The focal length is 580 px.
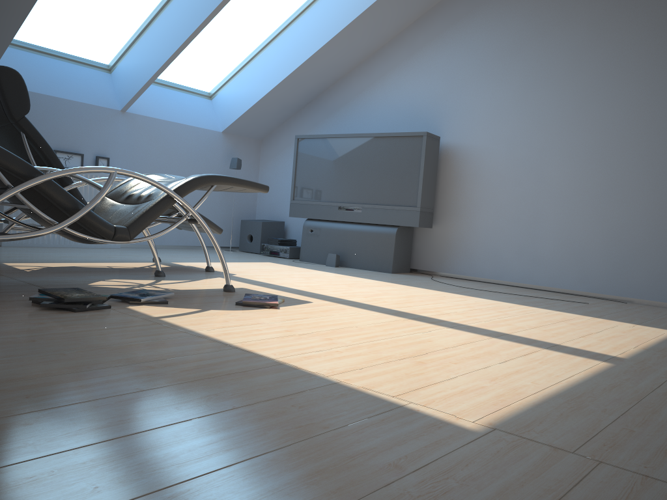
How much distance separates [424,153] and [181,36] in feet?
8.61

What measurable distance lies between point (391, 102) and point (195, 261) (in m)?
2.83

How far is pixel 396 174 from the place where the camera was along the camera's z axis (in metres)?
5.94

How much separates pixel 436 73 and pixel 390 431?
5376 mm

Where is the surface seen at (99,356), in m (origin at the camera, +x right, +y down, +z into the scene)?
(-0.74, 0.34, 1.83)

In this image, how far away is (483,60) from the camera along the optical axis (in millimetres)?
5783

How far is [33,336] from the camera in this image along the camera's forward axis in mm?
2019

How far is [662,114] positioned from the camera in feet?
15.6

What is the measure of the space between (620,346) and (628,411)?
1.17 metres

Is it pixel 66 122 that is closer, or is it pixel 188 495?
pixel 188 495

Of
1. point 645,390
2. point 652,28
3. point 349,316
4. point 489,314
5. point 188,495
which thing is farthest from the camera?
point 652,28

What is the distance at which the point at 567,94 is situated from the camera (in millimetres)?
5247

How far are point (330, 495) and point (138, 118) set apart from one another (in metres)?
6.16

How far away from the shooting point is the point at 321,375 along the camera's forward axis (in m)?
1.81

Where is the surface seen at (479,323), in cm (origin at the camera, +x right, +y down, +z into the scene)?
(78, 40, 310)

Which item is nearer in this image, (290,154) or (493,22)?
(493,22)

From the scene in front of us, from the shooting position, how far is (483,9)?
579 centimetres

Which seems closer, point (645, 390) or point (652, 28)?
point (645, 390)

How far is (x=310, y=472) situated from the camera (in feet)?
3.66

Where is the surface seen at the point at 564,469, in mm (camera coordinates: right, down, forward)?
(491, 467, 1227)

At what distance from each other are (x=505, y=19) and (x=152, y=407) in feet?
17.8

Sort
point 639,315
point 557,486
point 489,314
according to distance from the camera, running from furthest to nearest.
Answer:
point 639,315 > point 489,314 > point 557,486

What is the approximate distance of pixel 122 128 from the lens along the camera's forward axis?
6334 millimetres
